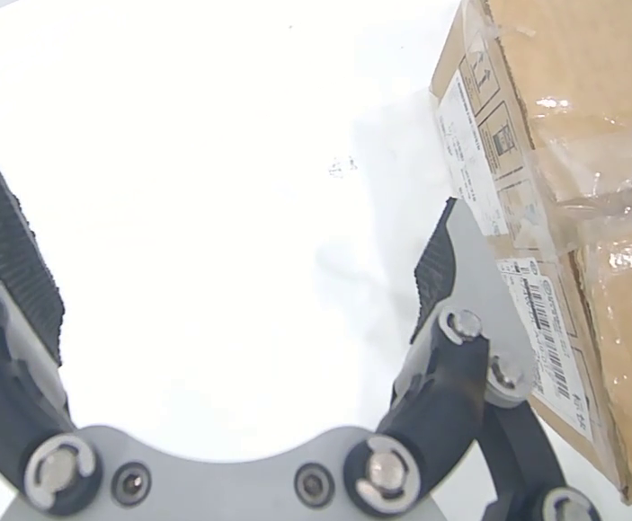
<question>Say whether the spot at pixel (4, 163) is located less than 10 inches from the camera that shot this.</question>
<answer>No</answer>
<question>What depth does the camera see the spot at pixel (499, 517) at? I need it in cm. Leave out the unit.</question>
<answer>9</answer>
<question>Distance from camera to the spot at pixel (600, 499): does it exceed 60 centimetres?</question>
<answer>No</answer>
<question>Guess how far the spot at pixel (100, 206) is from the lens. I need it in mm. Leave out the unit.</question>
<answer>393</answer>
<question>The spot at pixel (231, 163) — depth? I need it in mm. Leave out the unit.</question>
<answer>379</answer>
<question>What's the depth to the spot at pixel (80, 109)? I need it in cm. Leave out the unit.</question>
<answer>39</answer>
